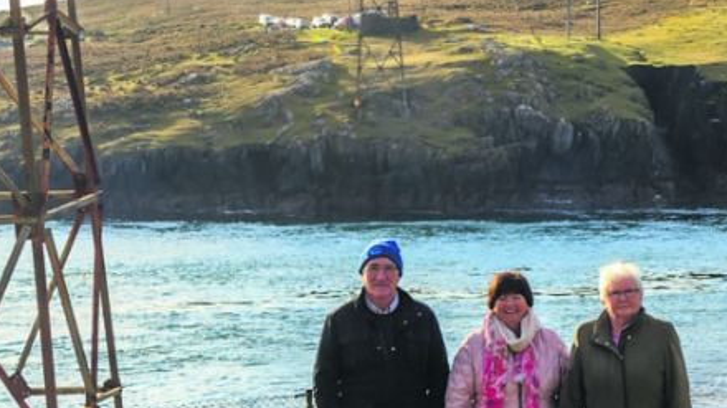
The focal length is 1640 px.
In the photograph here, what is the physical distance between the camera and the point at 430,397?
448 inches

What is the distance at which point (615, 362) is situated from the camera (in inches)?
433

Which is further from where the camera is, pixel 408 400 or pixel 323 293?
pixel 323 293

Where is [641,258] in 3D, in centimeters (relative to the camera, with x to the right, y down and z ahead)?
(1248, 245, 7420)

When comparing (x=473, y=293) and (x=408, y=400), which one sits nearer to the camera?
(x=408, y=400)

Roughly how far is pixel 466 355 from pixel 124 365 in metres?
38.0

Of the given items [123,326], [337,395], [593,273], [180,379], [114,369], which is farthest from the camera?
[593,273]

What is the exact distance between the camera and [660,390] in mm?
11101

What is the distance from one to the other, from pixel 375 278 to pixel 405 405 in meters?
0.95

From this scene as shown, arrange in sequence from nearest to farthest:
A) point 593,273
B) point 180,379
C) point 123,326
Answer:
1. point 180,379
2. point 123,326
3. point 593,273

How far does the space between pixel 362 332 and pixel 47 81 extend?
12.1 metres

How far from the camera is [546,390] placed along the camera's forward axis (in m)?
11.1

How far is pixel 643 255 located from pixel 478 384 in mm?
65442

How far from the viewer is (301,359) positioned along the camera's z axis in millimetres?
47995

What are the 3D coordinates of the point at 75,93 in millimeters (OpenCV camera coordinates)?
(-3692, -1418, 20874)

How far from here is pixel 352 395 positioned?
1126cm

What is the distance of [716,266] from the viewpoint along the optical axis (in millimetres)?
70556

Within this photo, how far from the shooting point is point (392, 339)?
11.2m

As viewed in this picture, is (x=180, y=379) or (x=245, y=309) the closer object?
(x=180, y=379)

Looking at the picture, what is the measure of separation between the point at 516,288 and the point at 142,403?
106 ft

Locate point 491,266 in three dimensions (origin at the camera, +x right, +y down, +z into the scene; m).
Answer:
(5.54, 2.72, 71.34)

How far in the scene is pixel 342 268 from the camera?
236 feet

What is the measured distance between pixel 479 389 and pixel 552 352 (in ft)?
1.83
